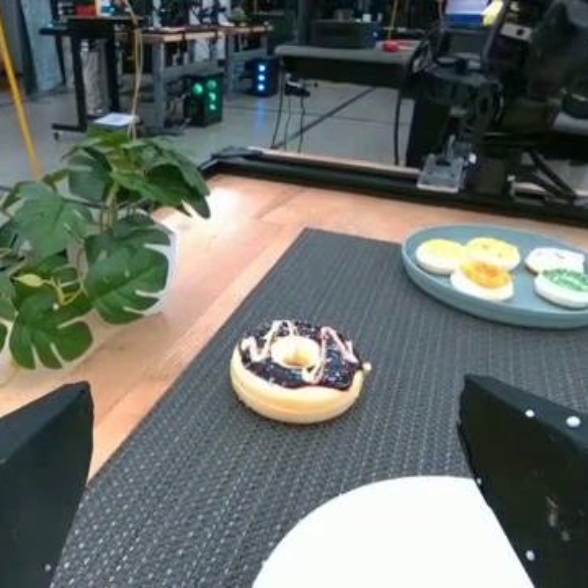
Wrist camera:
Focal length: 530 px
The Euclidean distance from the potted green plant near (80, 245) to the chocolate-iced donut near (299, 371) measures 16 centimetres.
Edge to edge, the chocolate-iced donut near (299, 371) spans 8 centimetres.
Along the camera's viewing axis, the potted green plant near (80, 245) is 35 centimetres out.
